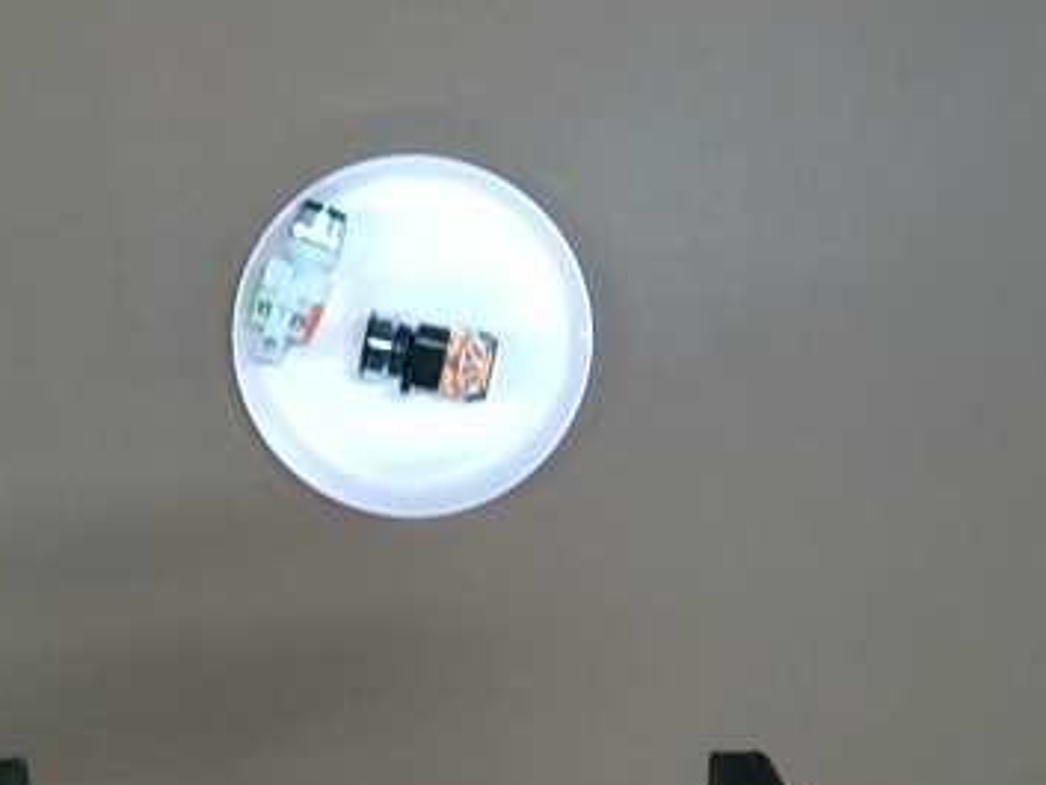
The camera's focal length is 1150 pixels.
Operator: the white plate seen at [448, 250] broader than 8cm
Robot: yes
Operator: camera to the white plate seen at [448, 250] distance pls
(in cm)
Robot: 60.3cm
